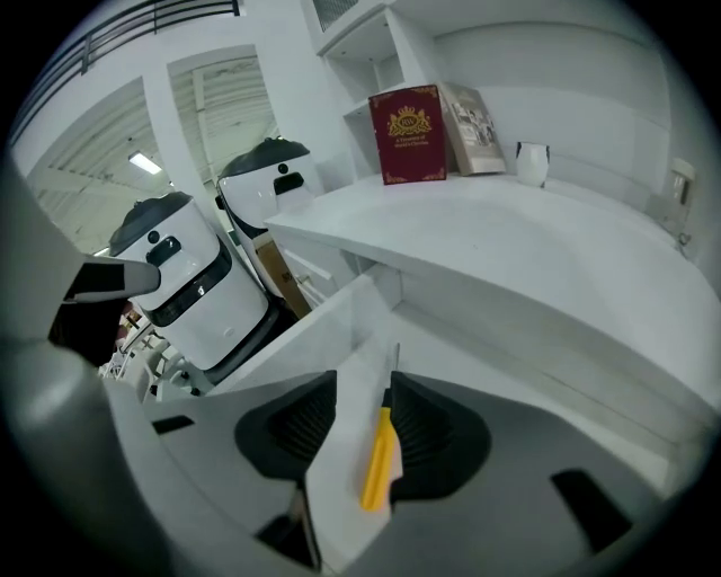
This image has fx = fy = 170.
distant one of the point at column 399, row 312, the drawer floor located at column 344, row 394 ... The point at column 399, row 312.
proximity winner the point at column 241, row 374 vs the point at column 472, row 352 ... The point at column 241, row 374.
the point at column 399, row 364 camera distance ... 18.7 cm.
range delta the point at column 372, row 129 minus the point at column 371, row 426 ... 37.0 cm.
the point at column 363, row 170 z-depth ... 57.4 cm.
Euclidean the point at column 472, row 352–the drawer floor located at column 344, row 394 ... 15.8 cm.
